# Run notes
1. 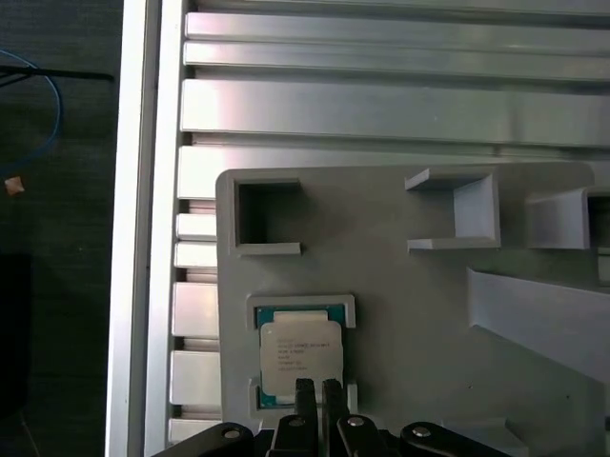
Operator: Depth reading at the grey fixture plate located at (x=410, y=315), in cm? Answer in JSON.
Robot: {"result_cm": 21.2}
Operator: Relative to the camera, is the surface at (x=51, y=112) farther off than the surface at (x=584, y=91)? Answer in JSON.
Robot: {"result": true}
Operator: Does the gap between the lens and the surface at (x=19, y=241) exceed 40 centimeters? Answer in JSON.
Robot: {"result": true}
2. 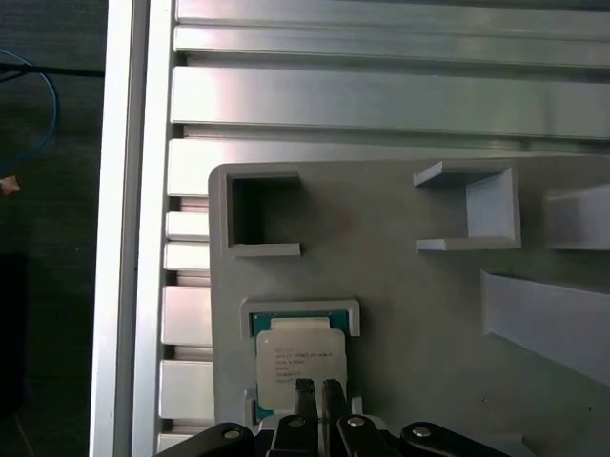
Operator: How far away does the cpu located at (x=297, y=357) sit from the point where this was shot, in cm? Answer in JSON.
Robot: {"result_cm": 17.9}
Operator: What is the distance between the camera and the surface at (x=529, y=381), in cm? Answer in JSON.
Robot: {"result_cm": 19.6}
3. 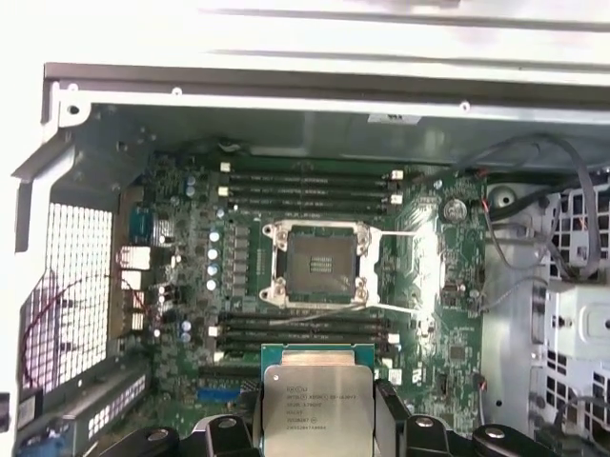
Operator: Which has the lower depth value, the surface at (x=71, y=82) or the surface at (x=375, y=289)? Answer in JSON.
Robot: {"result": "surface at (x=71, y=82)"}
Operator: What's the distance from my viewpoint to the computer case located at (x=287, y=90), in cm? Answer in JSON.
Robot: {"result_cm": 18.0}
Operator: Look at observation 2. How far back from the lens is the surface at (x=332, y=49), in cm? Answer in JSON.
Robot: {"result_cm": 20.4}
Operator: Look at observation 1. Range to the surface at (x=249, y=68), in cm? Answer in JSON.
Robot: {"result_cm": 22.1}
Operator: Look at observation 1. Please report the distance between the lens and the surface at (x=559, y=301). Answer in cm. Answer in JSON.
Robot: {"result_cm": 13.9}
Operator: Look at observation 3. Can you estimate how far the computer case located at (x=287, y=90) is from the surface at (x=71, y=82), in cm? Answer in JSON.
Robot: {"result_cm": 10.4}
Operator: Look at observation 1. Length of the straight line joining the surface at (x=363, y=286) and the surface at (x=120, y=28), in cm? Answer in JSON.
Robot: {"result_cm": 119.6}
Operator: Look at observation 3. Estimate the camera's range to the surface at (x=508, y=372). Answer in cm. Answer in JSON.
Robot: {"result_cm": 34.1}
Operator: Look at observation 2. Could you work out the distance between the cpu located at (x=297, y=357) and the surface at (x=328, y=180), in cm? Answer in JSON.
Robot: {"result_cm": 9.0}
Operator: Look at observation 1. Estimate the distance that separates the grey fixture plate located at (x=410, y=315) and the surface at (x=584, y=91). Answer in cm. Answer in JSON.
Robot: {"result_cm": 17.0}
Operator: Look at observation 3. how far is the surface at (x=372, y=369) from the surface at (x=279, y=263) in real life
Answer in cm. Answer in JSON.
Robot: {"result_cm": 18.5}
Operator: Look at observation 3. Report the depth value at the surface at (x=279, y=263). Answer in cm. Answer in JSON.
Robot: {"result_cm": 32.4}
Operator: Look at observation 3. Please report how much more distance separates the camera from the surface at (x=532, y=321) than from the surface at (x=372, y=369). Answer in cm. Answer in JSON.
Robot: {"result_cm": 19.5}
